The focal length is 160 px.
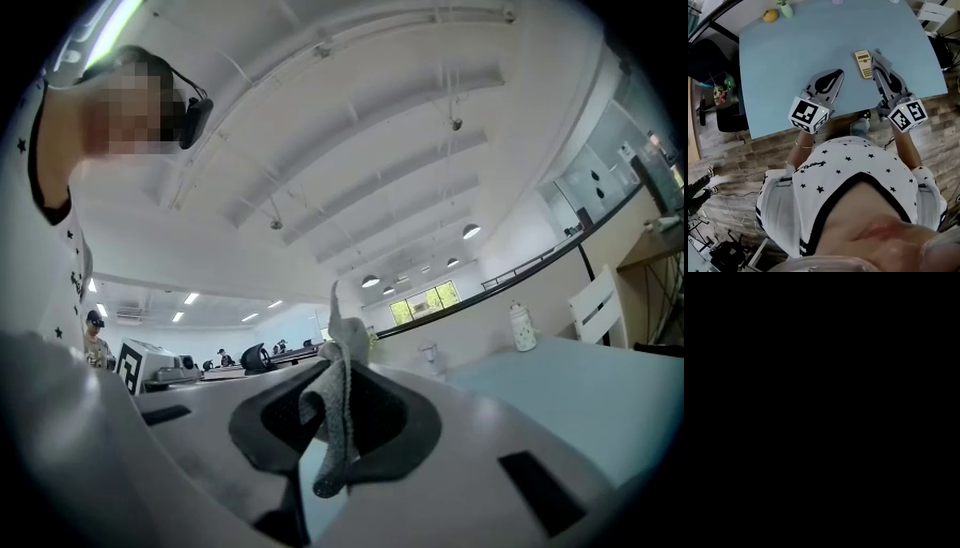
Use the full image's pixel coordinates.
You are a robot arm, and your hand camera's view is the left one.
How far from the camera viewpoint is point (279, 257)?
372.1cm

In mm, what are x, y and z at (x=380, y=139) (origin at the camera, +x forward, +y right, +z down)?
(2178, 647, -2333)

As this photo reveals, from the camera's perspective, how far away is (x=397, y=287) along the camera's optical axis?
20.207 ft

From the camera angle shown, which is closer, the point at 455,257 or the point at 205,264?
the point at 205,264

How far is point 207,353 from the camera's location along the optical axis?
408.8cm

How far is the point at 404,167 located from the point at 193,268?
14.113 feet

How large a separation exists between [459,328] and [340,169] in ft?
9.919

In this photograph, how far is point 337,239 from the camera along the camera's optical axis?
4475mm

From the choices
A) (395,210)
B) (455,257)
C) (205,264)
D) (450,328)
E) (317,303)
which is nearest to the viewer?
(450,328)

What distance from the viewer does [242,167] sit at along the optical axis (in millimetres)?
1872

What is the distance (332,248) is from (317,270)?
0.826 meters

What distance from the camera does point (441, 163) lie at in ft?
9.085

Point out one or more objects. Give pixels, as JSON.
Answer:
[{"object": "grey cloth", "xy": [331, 429]}]

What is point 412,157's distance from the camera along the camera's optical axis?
268.4 cm

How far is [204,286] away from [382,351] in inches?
107.14

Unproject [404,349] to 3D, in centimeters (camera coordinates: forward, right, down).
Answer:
(68.7, 29.4, 33.1)

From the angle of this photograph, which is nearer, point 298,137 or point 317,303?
point 298,137

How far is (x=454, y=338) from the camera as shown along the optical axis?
0.597m
